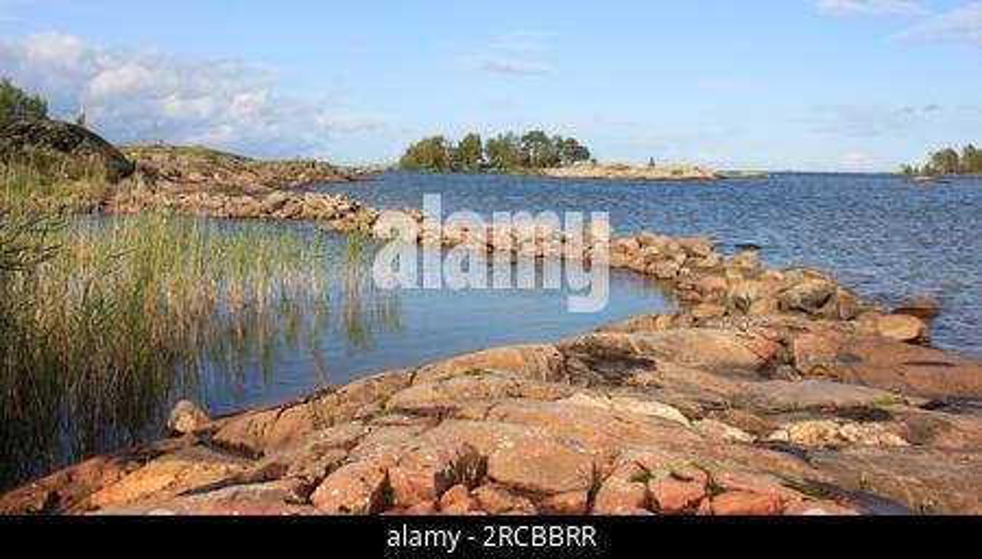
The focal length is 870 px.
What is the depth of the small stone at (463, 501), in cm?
534.0
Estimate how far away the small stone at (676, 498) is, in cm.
536.7
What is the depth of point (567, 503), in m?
5.473
